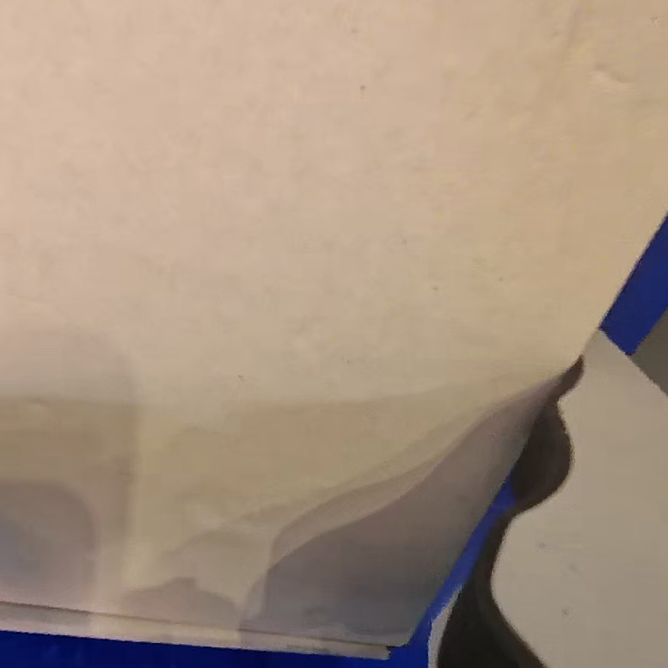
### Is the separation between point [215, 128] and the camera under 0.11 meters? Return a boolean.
True

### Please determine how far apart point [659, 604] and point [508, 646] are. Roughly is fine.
0.02 meters

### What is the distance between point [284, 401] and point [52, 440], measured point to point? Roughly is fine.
0.04 meters

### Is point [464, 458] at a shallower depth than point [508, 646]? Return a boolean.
False

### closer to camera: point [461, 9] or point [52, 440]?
Point [461, 9]

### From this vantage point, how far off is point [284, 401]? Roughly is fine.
0.11 meters

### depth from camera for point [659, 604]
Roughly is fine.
0.08 meters

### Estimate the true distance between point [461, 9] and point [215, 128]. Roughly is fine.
0.03 meters

